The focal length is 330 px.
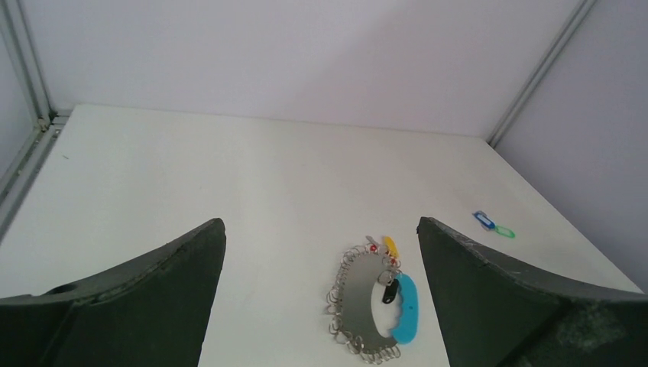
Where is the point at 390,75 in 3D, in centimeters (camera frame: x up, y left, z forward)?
(27.6, -15.7, 81.9)

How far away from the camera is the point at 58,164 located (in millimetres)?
527

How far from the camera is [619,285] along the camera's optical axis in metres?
0.674

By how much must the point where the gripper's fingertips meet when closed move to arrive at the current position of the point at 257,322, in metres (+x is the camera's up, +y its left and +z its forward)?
(-0.157, 0.087, 0.272)

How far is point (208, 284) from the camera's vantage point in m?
0.127

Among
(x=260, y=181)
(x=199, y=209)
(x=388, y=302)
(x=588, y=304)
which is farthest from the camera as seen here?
(x=260, y=181)

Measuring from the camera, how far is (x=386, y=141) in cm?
87.8

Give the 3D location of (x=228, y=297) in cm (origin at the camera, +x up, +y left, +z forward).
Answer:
(-14.7, 13.0, 43.7)

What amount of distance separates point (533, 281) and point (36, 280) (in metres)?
0.511

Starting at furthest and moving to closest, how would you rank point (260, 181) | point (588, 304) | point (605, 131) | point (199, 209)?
point (605, 131)
point (260, 181)
point (199, 209)
point (588, 304)

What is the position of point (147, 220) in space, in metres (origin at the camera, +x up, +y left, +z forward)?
(-0.051, 0.269, 0.493)

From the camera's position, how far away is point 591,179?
819mm

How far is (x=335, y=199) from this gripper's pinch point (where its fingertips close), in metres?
0.498

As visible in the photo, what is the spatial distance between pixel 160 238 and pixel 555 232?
0.825 meters

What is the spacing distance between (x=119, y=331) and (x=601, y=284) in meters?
0.860

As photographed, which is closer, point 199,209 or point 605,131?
point 199,209

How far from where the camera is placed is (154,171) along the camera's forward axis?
573 mm

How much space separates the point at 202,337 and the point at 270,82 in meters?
0.694

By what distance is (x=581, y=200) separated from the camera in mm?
838

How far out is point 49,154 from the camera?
544 millimetres

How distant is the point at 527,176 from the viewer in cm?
97.9

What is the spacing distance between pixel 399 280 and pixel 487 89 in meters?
0.682

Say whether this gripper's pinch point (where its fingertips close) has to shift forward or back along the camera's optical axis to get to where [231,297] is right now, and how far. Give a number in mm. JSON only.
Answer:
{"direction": "forward", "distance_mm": 289}

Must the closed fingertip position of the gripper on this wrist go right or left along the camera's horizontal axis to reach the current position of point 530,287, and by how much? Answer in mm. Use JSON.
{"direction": "right", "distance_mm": 48}

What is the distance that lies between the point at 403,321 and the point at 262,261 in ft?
0.736

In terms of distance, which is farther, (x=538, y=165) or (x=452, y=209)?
(x=538, y=165)
